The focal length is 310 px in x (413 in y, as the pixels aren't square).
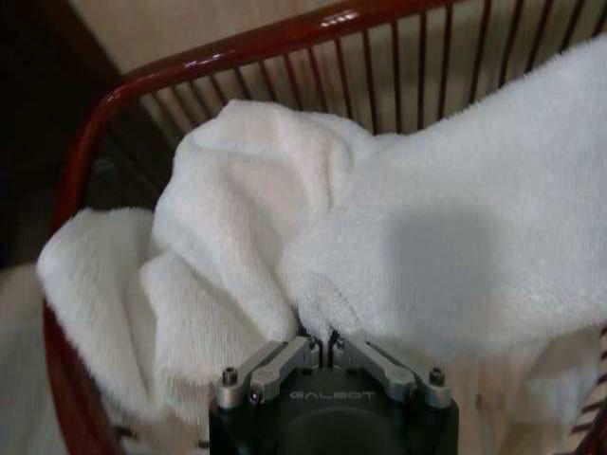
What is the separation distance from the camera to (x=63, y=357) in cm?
15.6

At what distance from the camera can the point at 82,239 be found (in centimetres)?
17.9

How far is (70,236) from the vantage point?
0.18 meters

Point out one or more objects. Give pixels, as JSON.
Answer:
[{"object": "fluffy white towel", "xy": [398, 246]}]

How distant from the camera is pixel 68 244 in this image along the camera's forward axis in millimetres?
174
